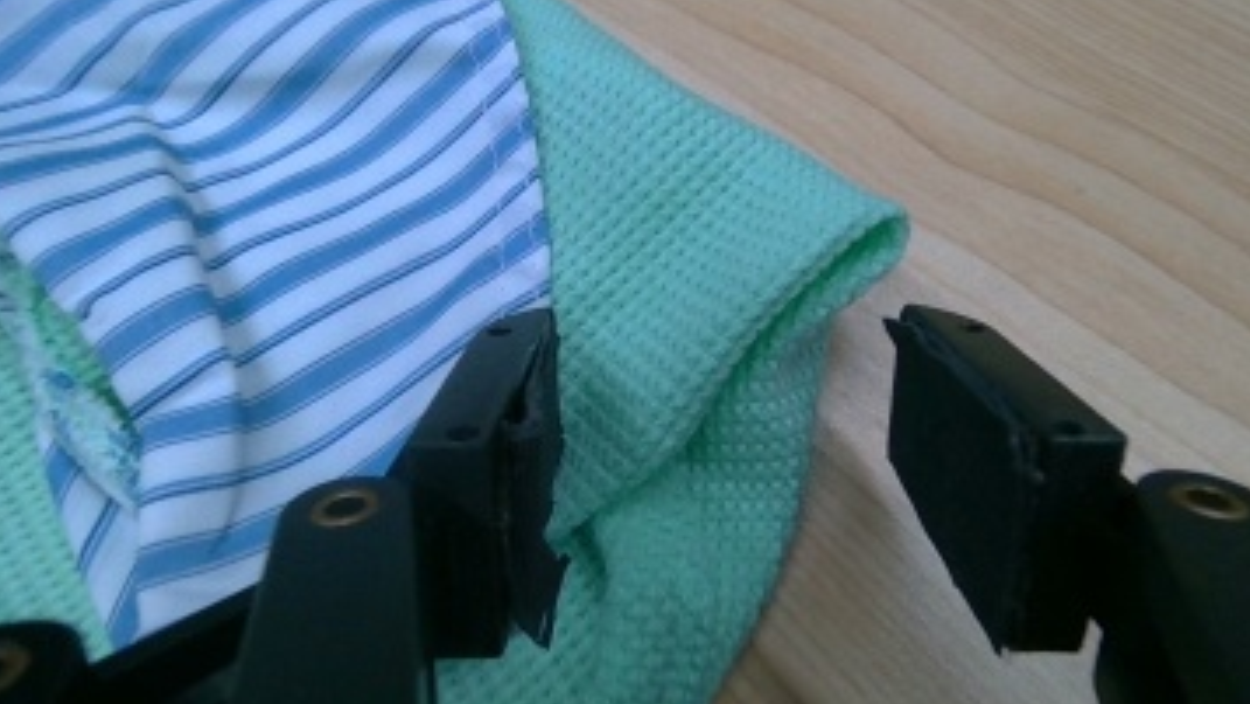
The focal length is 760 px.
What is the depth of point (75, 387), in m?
0.096
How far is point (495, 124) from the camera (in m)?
0.116
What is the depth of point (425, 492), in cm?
6.6
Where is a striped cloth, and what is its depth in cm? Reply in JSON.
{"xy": [225, 127], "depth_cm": 12.4}
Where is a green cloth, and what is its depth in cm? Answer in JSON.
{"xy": [719, 243], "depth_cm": 9.6}
